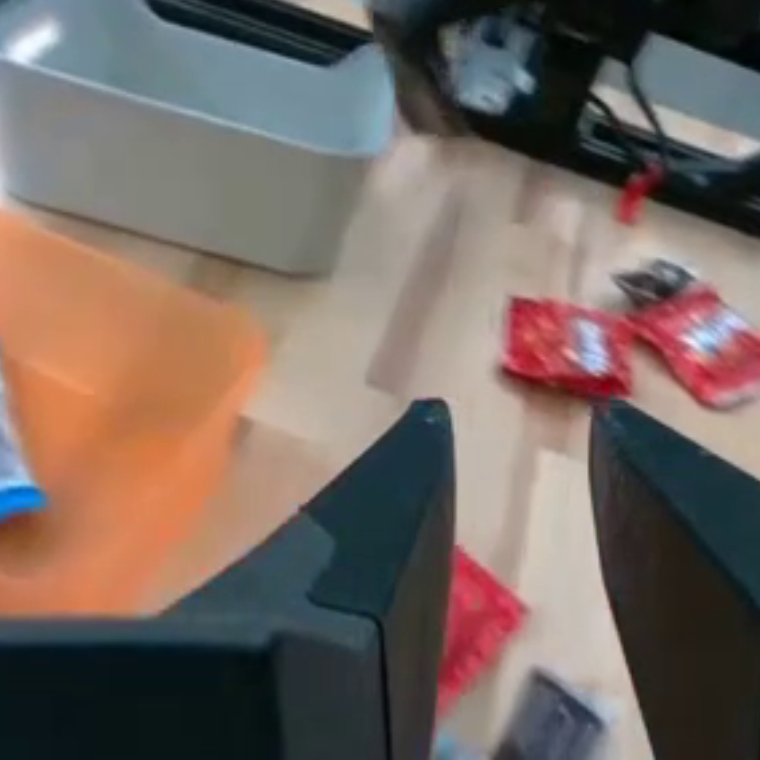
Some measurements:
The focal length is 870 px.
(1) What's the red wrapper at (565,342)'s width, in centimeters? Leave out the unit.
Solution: 6.5
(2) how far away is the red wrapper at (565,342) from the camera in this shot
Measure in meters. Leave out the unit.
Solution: 0.454
